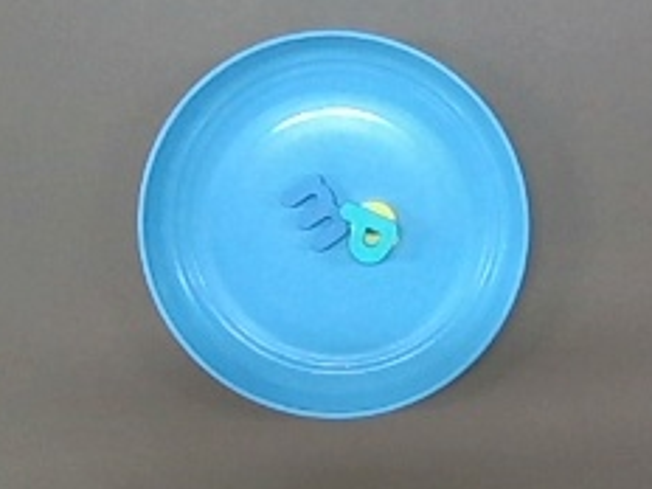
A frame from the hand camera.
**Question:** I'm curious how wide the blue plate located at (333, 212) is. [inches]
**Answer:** 7.7 in.

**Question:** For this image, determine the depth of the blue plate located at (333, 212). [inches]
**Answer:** 22.3 in.

